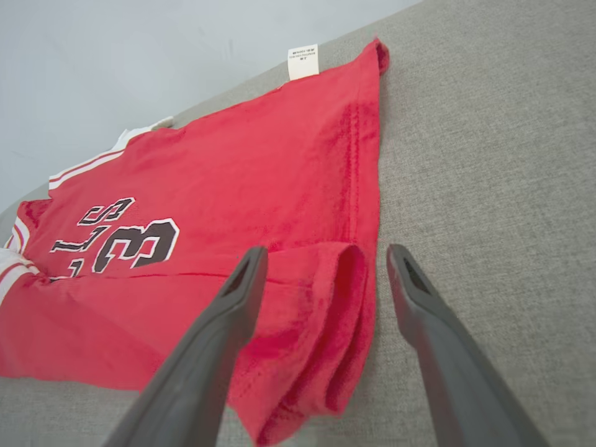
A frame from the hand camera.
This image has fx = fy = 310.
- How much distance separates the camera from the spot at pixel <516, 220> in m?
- Maybe 0.116 metres.
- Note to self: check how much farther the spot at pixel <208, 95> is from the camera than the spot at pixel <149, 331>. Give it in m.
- The gap is 0.415 metres.
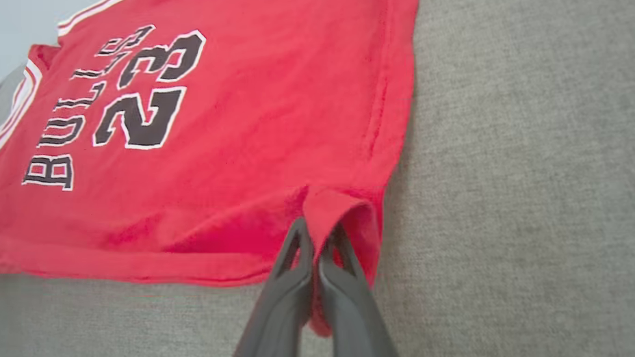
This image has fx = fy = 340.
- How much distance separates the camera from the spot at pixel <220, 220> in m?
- Maybe 0.159 metres.
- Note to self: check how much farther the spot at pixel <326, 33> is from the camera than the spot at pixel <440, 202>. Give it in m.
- The gap is 0.070 metres.
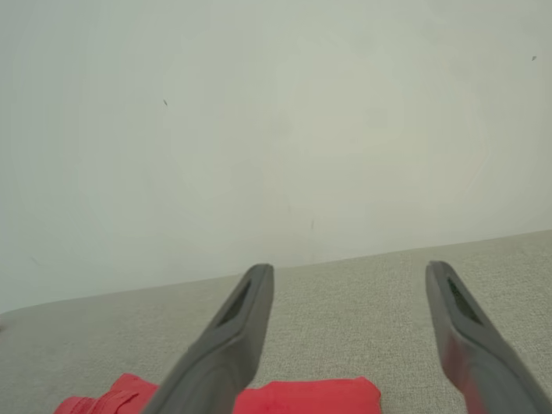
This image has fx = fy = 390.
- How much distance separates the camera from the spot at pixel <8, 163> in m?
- Maybe 0.806 metres.
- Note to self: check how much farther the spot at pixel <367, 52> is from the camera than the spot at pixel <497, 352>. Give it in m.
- The gap is 0.501 metres.
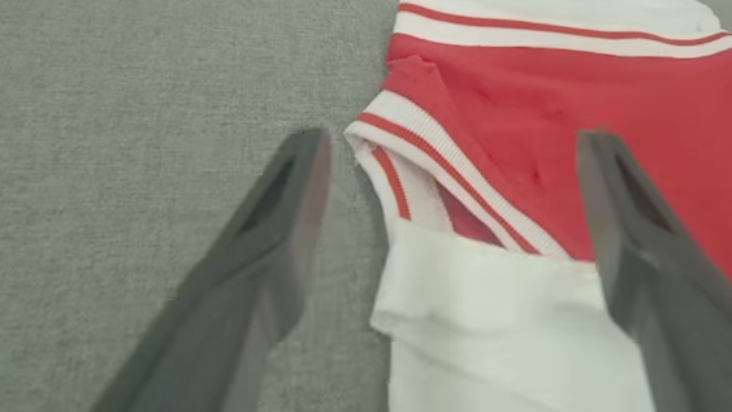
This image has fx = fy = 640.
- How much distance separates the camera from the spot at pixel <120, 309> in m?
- Maybe 0.155 metres.
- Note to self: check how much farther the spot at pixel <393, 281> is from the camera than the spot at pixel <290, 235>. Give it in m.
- The gap is 0.077 metres.
